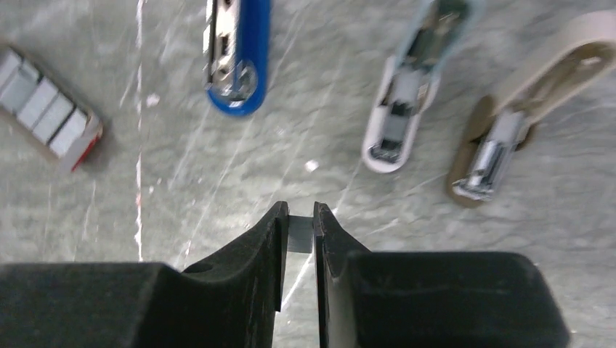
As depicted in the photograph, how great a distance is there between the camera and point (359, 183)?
20.5 cm

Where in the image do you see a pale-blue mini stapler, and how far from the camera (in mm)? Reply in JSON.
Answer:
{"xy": [407, 87], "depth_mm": 173}

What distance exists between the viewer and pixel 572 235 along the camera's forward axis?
0.201m

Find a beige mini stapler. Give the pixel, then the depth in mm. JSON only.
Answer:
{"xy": [523, 93], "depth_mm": 154}

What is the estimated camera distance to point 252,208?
213 millimetres

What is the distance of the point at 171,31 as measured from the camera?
7.74 inches

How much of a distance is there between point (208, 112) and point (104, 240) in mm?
123

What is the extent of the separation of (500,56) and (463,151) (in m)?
0.061

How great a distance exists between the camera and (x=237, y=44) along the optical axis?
17.4 cm

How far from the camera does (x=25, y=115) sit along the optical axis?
20.7cm

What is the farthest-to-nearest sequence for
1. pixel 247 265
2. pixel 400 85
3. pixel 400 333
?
1. pixel 400 85
2. pixel 247 265
3. pixel 400 333

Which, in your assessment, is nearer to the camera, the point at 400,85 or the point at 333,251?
the point at 333,251

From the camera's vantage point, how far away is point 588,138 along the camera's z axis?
0.622 feet

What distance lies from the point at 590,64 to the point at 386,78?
0.293 ft

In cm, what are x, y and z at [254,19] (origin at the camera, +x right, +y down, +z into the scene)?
(-3.5, -9.0, 18.4)

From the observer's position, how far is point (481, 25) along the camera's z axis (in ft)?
0.600

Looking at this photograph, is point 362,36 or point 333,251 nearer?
point 333,251

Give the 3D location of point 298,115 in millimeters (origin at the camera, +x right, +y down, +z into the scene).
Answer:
(-10, -36, 200)

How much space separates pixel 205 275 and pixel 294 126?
0.145 meters
